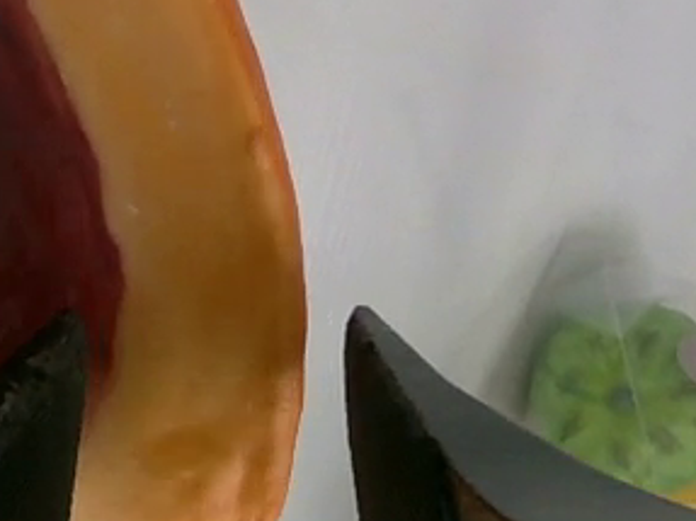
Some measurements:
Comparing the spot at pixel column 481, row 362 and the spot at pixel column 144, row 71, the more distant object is the spot at pixel column 481, row 362.
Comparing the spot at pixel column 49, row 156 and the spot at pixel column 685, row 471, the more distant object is the spot at pixel column 685, row 471.
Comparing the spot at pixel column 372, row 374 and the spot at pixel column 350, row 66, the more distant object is the spot at pixel column 350, row 66.
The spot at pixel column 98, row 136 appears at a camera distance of 0.132m.
